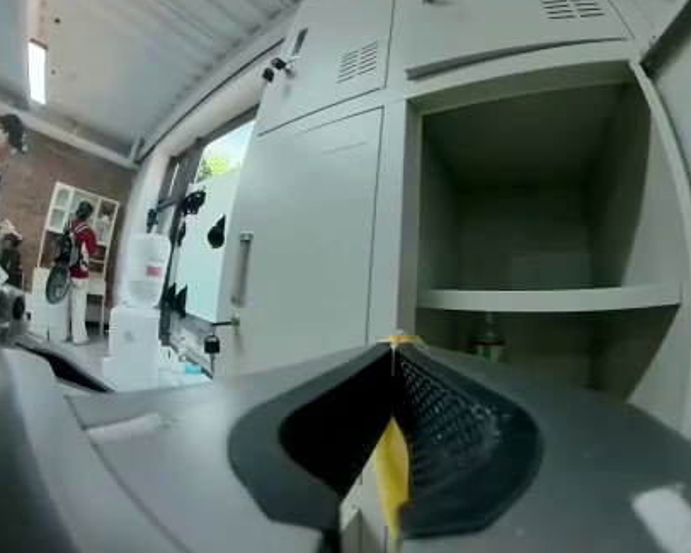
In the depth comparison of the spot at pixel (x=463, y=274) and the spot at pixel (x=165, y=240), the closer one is the spot at pixel (x=463, y=274).
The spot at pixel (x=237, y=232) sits 40.1 cm from the camera.
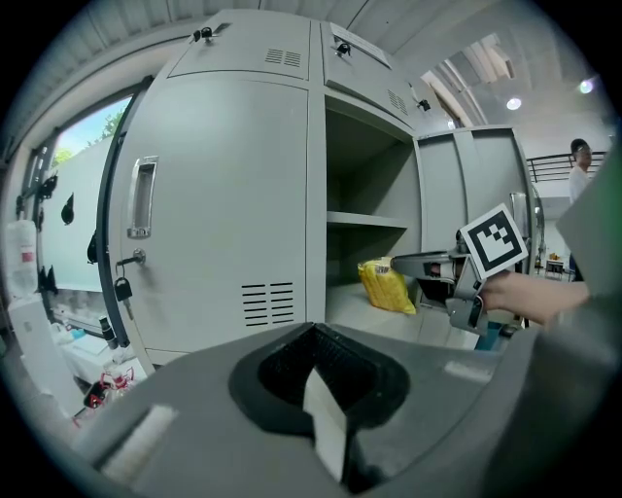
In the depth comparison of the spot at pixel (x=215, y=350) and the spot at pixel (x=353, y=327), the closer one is the spot at pixel (x=215, y=350).
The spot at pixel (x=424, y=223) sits 28.6 cm from the camera.
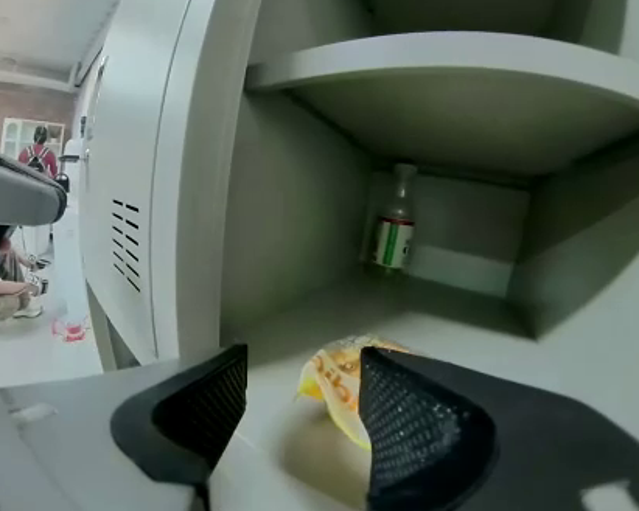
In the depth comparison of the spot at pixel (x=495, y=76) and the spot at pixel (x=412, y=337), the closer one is the spot at pixel (x=495, y=76).
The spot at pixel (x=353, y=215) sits 38.8 cm from the camera.
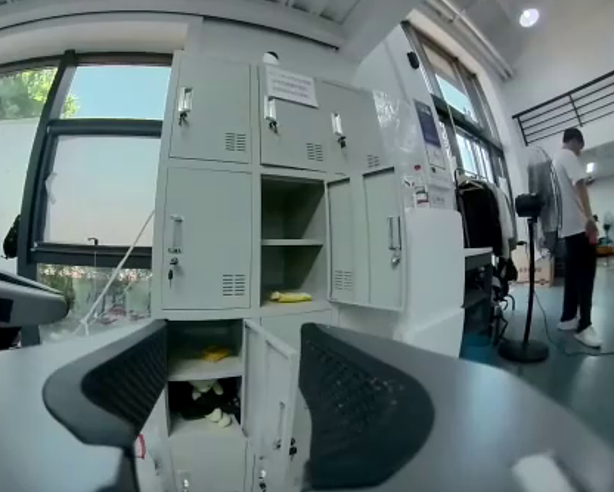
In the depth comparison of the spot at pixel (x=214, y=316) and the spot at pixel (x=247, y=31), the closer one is the spot at pixel (x=214, y=316).
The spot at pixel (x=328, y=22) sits 131.7 cm from the camera.
